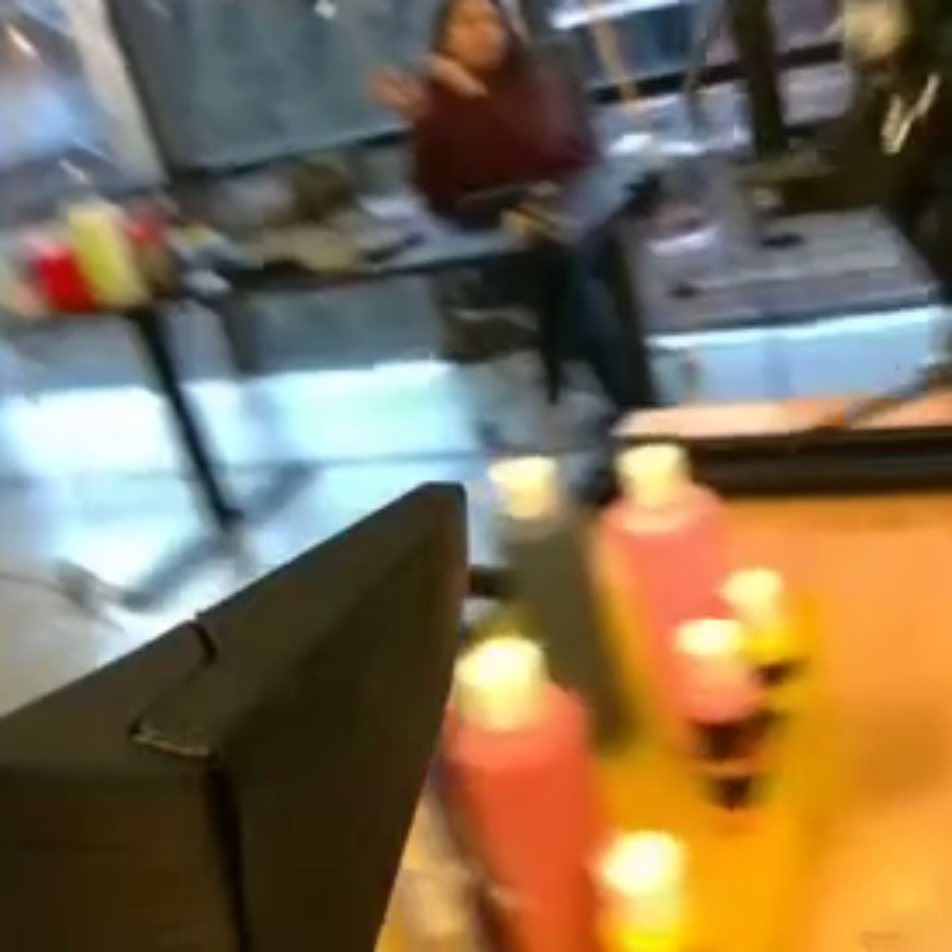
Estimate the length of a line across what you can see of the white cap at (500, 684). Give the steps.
Real size ≈ 3.1 cm
Opposite edges: (500, 638), (500, 728)
Apparent size = 728 - 638 = 90 px
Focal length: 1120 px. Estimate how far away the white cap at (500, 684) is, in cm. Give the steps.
Depth = focal length × real size / apparent size = 1120 × 3.1 / 90 = 38.6 cm
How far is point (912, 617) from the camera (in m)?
0.655
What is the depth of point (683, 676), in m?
0.509
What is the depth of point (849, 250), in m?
3.468
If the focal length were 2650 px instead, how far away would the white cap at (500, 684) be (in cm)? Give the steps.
Depth = focal length × real size / apparent size = 2650 × 3.1 / 90 = 91.3 cm
